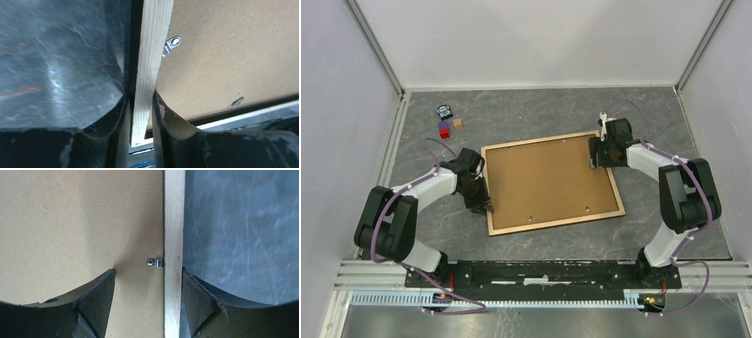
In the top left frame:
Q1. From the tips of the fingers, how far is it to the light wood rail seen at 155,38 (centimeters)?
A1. about 6.2 centimeters

